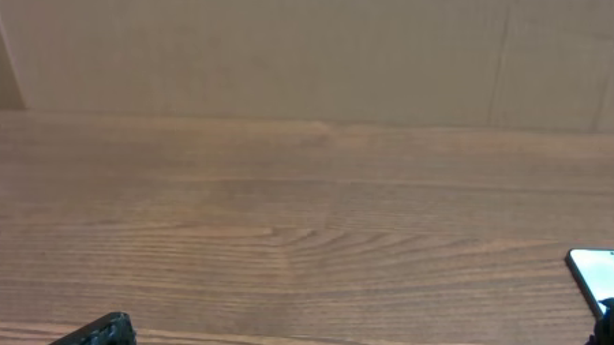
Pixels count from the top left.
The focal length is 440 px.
Seen from the camera, of the surface at column 34, row 78 and the surface at column 209, row 258 the further one is the surface at column 34, row 78.
From the lens, the surface at column 246, row 41 is about 23 inches away.
The estimated depth of the surface at column 598, row 123 from the camera is 22 inches.
The surface at column 304, row 296 appears at a camera distance of 13 inches.
